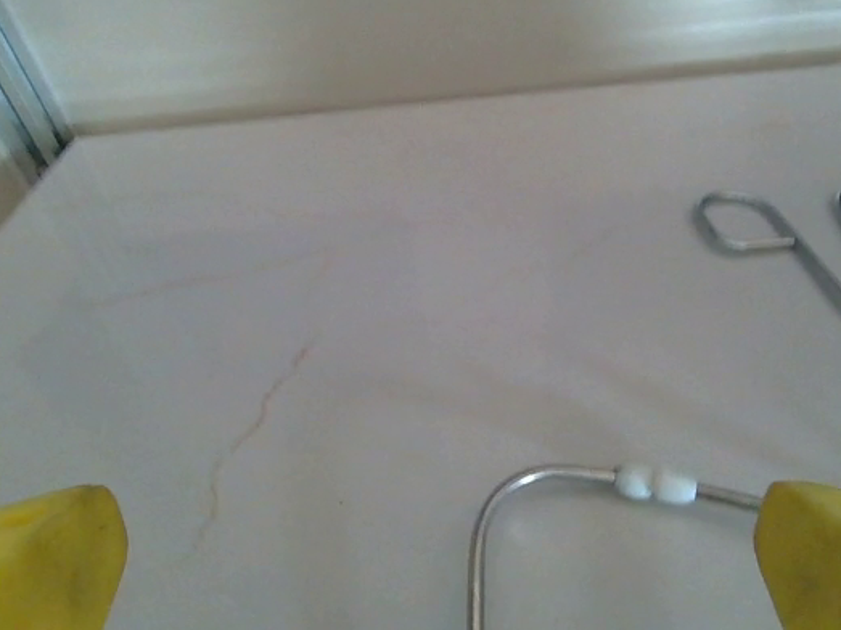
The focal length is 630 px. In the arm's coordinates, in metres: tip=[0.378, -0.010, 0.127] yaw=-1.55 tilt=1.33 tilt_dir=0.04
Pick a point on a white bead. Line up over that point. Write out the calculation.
White bead: pixel (631, 476)
Where the gripper would land: below the picture
Error right in the picture ≈ 0.056 m
Error up in the picture ≈ 0.070 m
Picture right, in the arm's axes = (cos(yaw), sin(yaw)) = (cos(-1.55), sin(-1.55)) = (0.021, -1.000)
Picture up, in the arm's axes = (-sin(yaw), cos(yaw)) = (1.000, 0.021)
Move = error right × picture right + error up × picture up = 0.056 × (0.021, -1.000) + 0.070 × (1.000, 0.021) = (0.071, -0.055) m
New position = tip + move = (0.378, -0.010) + (0.071, -0.055) = (0.449, -0.065) m
Length of the move = √(0.071² + (-0.055)²) = 0.090 m
Lined up before moving (within 0.02 m)? 0.090 ≥ 0.02, so no
